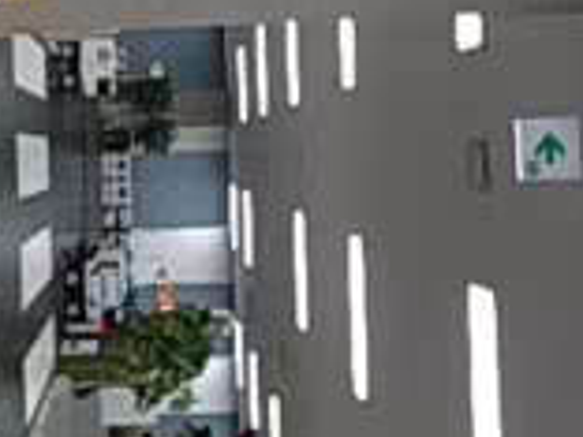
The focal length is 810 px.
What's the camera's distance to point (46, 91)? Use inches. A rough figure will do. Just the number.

317

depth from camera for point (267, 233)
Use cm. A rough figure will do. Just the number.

886

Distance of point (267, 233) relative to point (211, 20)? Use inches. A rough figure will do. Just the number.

246

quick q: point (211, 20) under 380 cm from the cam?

Yep

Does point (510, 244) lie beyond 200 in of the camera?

Nope

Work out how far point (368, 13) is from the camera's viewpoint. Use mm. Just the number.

2727

